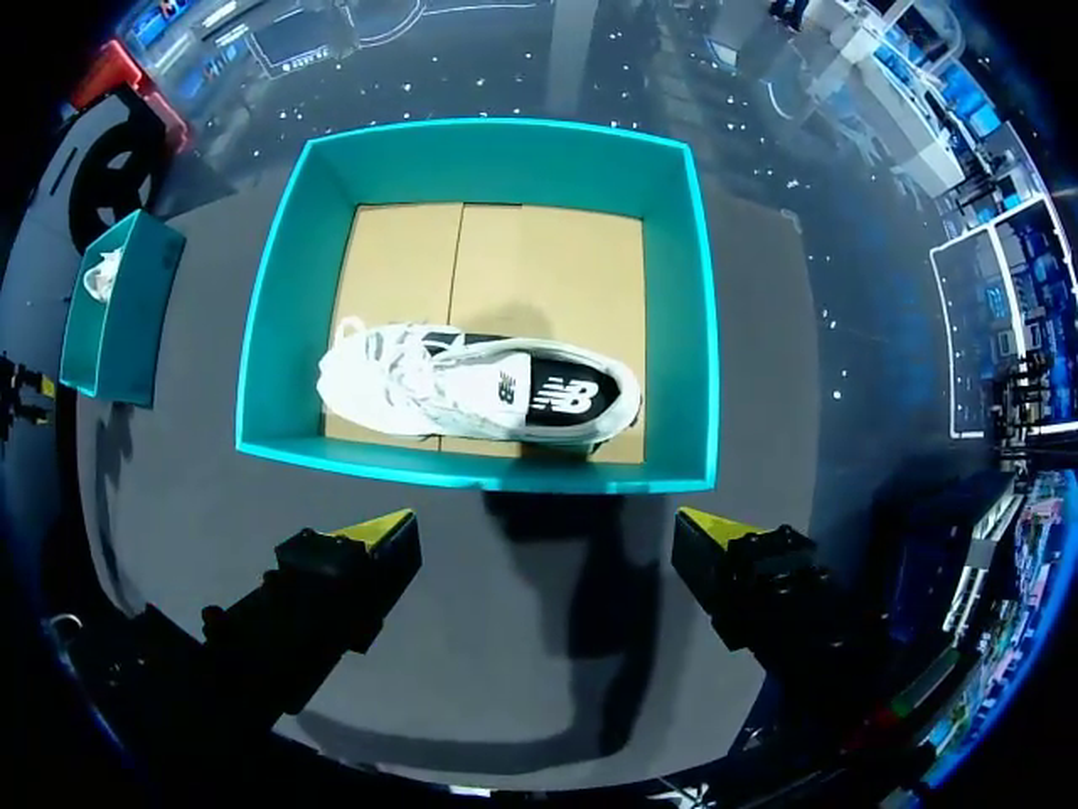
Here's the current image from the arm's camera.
- How much jaw opening does the white shoe require?
[a] 7.8cm [b] 4.9cm
- a
- what is distance of the white shoe to the camera
[a] 26.4cm [b] 12.1cm
- a
